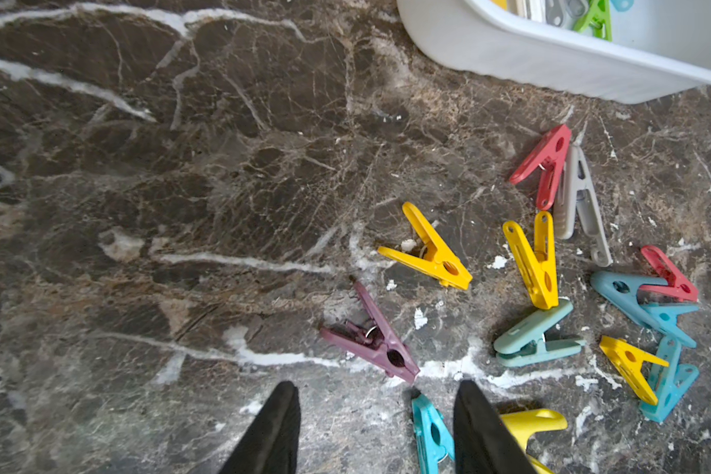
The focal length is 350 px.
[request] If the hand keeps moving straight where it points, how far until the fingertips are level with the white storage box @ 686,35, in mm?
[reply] Something like 219 mm.
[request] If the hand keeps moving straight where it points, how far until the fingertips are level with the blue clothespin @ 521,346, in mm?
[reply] Something like 82 mm.
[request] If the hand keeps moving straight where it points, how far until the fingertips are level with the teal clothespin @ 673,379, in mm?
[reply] Something like 110 mm.
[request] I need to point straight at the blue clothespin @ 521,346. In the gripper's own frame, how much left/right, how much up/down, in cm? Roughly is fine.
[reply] The sideways and vertical offset from the gripper's axis to the blue clothespin @ 521,346 is 9 cm right and 7 cm down.
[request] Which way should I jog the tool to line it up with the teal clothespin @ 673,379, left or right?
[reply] Easy: right.
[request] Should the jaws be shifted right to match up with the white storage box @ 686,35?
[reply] yes
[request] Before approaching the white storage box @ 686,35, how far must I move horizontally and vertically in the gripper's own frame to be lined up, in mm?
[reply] Move the gripper 231 mm right and 78 mm up.
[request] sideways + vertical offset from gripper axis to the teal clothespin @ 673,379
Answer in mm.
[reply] To center the teal clothespin @ 673,379 on the tool axis, the gripper moves 220 mm right and 133 mm down.
